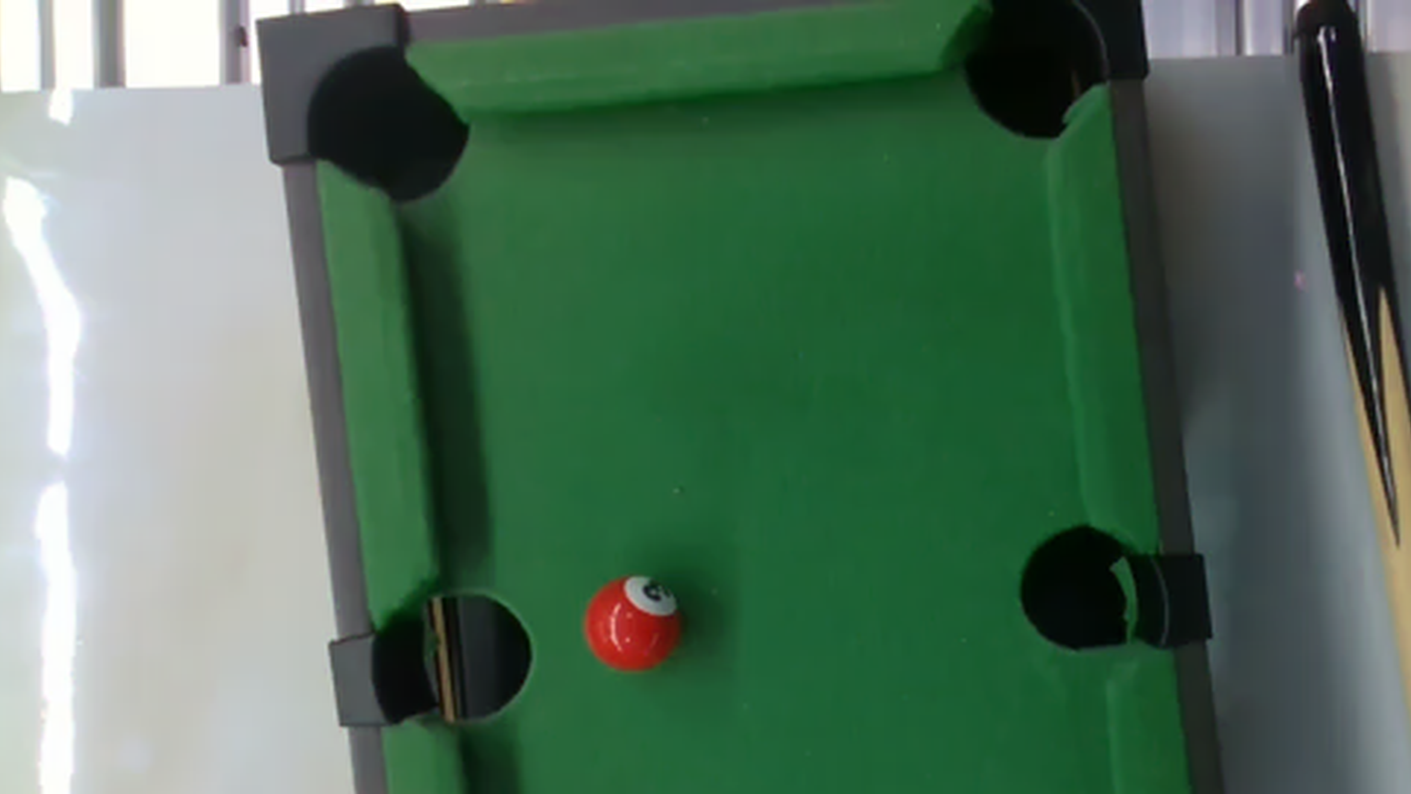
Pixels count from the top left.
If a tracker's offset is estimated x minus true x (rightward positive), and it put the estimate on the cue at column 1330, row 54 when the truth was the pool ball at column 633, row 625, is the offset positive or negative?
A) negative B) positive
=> B
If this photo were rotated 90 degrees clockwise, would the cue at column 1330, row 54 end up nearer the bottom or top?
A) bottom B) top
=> A
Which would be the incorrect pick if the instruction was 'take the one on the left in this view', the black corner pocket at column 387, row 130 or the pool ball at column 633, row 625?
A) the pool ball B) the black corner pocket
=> A
